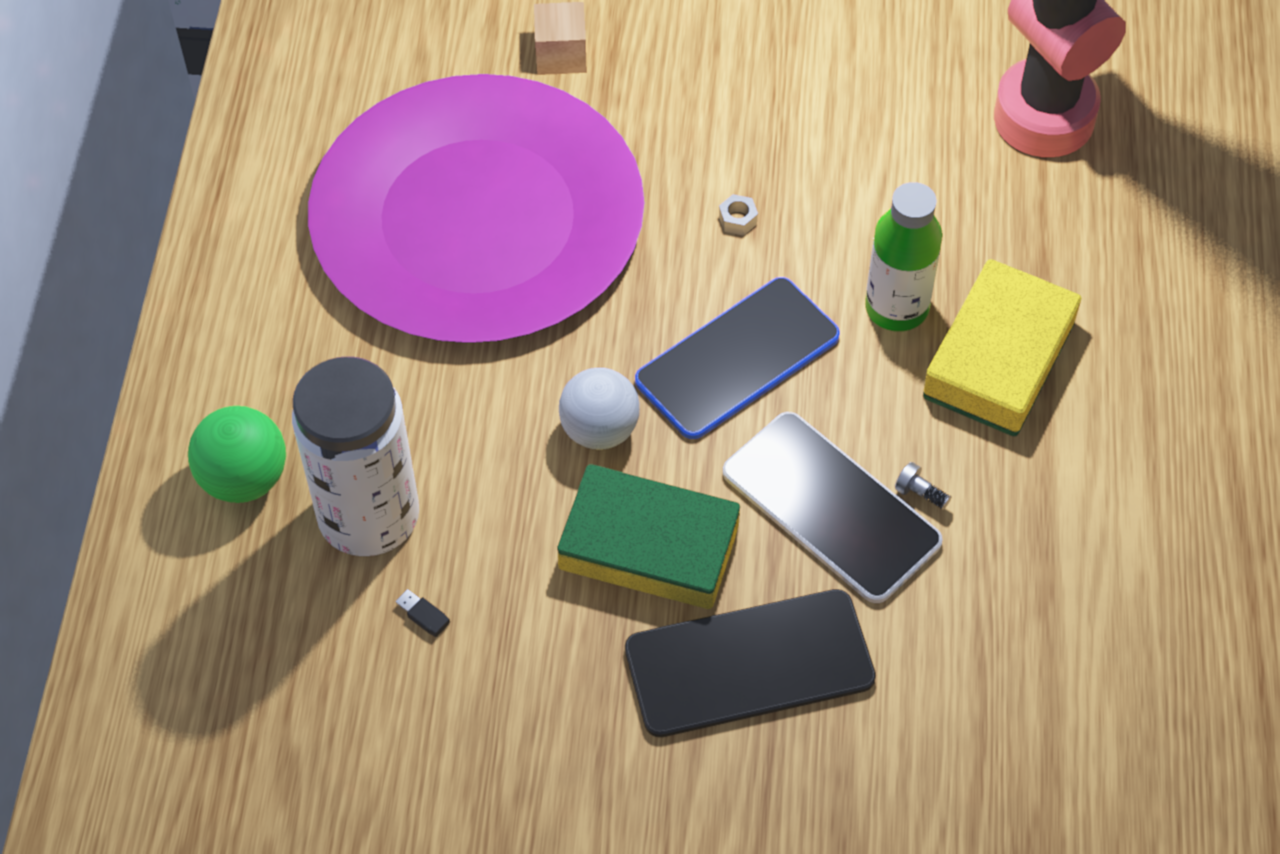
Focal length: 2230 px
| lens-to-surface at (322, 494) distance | 1.46 m |
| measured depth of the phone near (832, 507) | 1.53 m |
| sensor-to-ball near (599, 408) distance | 1.52 m |
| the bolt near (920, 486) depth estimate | 1.53 m |
